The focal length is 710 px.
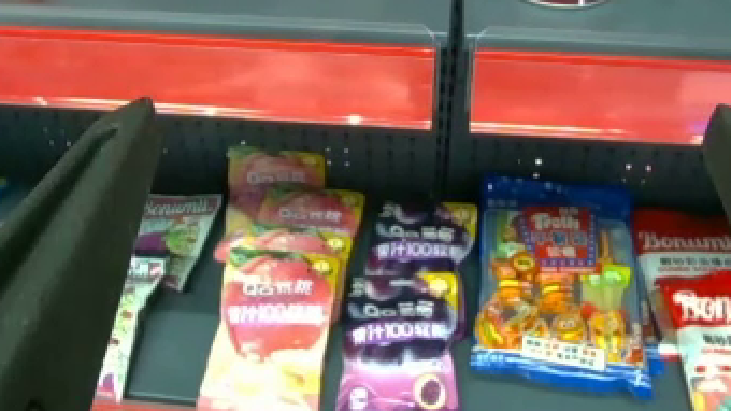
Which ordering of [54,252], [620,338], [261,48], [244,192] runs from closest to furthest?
[54,252]
[261,48]
[620,338]
[244,192]

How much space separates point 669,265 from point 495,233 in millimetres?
176

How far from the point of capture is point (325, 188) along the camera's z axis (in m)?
0.816

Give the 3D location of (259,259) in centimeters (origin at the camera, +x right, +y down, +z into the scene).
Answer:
(-10.4, 5.3, 70.4)

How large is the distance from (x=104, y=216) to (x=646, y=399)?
626mm

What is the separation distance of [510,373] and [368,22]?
1.367 ft

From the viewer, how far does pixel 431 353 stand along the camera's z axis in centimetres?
65.4

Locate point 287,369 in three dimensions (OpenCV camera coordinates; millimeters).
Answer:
(-70, 148, 651)

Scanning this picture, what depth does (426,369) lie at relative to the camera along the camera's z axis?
64.4 cm

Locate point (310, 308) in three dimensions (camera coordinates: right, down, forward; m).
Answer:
(-0.050, 0.097, 0.673)

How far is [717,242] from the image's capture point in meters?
0.727

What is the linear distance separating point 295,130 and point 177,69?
0.430 m

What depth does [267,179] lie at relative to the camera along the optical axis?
804 mm

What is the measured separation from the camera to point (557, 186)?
0.756 m

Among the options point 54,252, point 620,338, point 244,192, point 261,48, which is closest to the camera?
point 54,252

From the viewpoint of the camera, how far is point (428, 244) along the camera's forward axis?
73.6 centimetres

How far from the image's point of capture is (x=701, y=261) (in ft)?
2.296

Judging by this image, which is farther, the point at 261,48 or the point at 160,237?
the point at 160,237

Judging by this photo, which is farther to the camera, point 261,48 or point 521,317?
point 521,317

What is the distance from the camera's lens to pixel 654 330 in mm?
667

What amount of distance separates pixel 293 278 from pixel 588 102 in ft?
1.385

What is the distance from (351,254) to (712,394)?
0.359 meters

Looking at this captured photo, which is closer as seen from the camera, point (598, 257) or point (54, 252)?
point (54, 252)
